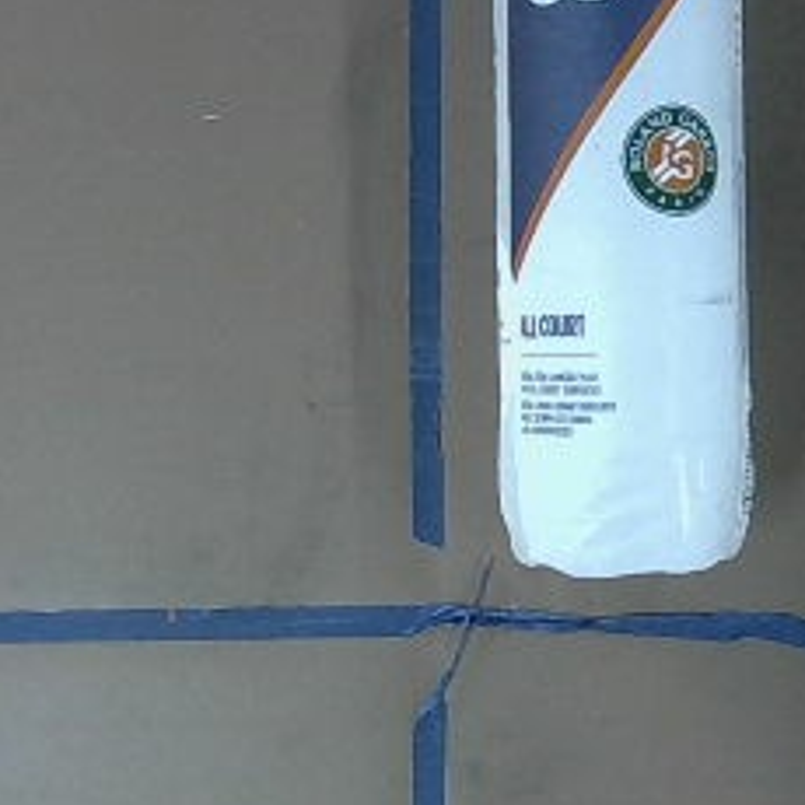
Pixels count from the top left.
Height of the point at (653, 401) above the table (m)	0.07
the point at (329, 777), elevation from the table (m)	0.00
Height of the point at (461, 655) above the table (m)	0.00
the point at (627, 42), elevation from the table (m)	0.07
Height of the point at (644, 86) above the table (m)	0.07
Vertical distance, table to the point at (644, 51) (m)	0.07
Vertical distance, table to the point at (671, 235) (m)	0.07
